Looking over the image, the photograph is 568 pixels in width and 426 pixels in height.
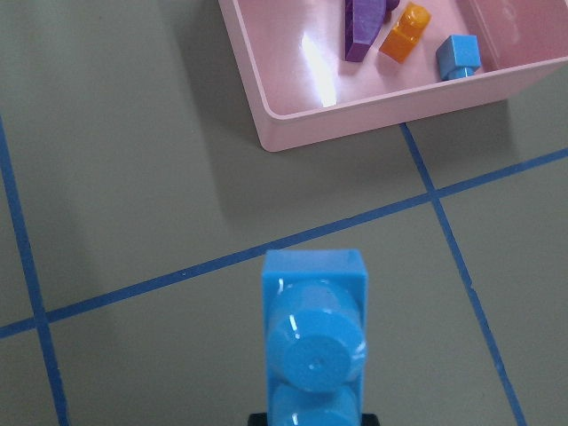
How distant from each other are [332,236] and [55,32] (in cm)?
35.1

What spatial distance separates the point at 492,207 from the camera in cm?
45.0

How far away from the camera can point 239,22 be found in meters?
0.344

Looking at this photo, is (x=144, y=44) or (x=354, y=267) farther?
(x=144, y=44)

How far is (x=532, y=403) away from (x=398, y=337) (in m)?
0.153

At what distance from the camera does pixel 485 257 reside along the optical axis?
0.437 m

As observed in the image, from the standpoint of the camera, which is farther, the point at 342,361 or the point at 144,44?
the point at 144,44

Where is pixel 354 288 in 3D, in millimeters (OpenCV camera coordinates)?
(24, 26, 144)

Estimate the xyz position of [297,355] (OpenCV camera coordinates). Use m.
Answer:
(0.004, 0.043, 0.128)

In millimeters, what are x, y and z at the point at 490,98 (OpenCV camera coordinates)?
(225, -128, 452)

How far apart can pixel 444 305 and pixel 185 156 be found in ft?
0.989

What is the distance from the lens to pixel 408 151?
44.9 cm

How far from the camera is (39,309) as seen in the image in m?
0.365

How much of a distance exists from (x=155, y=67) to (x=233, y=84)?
8.2 centimetres

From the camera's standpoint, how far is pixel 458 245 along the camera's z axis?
0.435 m

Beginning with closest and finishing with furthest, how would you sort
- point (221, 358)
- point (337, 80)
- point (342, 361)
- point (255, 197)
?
point (342, 361) → point (221, 358) → point (255, 197) → point (337, 80)

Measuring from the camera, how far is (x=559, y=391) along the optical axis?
0.419 m

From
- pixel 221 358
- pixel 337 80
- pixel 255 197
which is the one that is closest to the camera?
pixel 221 358

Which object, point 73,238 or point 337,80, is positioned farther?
point 337,80

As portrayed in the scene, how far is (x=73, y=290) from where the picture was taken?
1.223 feet

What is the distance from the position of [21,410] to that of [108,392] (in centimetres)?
7.1

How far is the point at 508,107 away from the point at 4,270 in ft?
1.809

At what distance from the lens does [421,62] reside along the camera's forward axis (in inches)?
18.67
